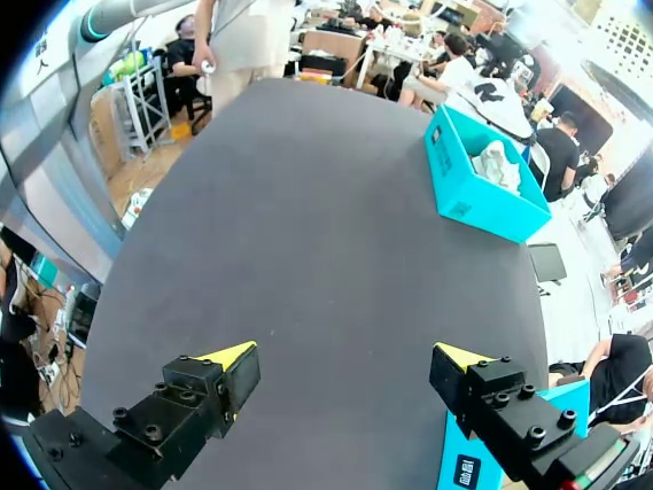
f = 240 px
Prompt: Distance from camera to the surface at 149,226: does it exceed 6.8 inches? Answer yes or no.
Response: yes

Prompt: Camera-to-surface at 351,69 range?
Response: 83.3 inches

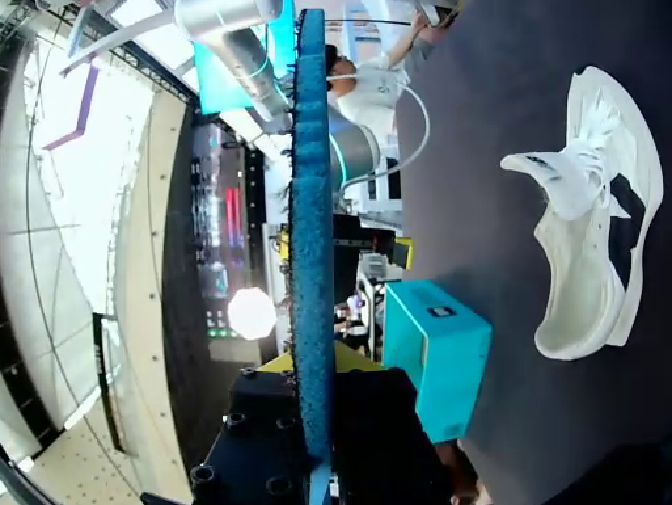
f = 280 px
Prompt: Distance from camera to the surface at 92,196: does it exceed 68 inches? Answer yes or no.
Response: yes

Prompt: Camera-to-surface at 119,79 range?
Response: 118.9 inches

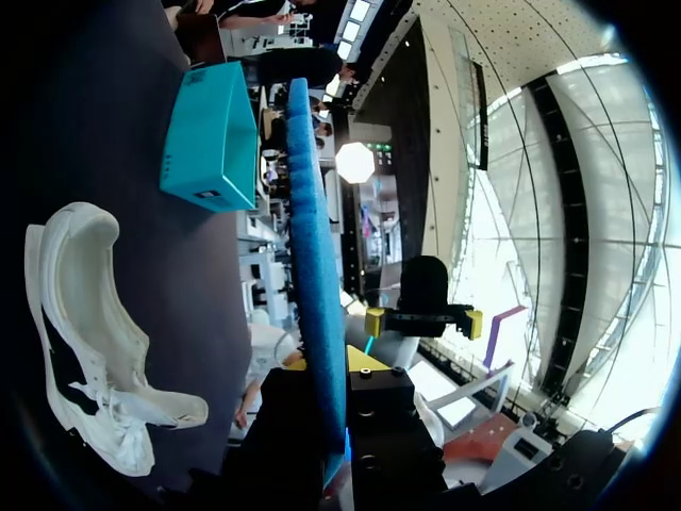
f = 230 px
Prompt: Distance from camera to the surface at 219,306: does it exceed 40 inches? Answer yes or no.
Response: no

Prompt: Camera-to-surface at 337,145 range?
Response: 228.3 inches

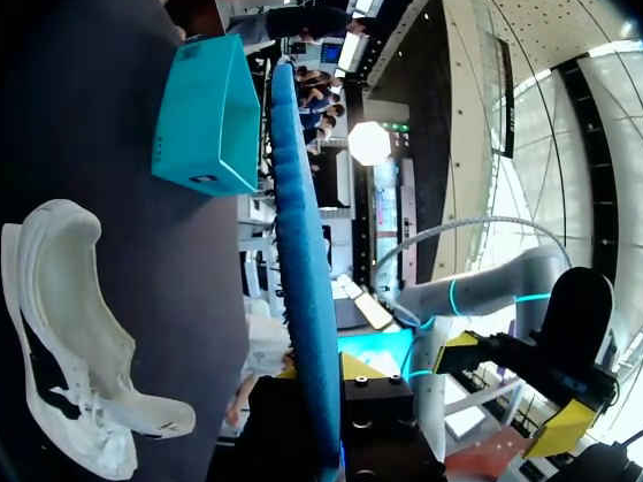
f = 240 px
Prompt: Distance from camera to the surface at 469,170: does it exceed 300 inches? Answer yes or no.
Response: no

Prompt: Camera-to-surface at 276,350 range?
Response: 52.2 inches

